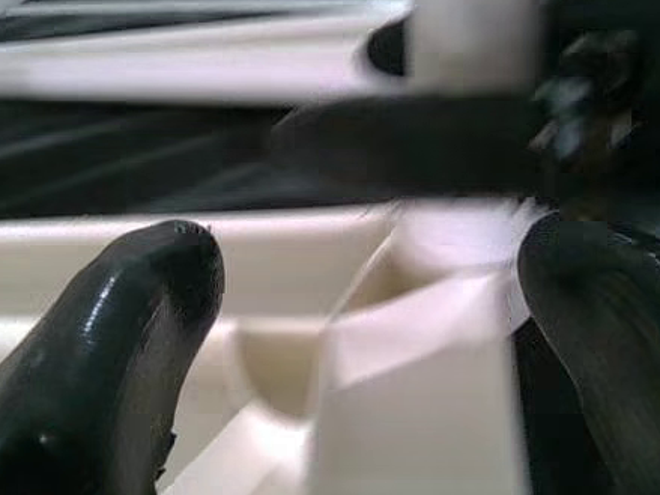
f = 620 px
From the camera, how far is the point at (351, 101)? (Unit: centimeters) 13.7
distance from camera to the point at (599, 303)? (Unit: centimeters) 7.7
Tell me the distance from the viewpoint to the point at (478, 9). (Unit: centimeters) 13.1
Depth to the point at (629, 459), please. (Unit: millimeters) 73
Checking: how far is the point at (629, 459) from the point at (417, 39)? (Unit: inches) 4.1
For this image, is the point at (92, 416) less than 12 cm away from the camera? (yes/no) Yes
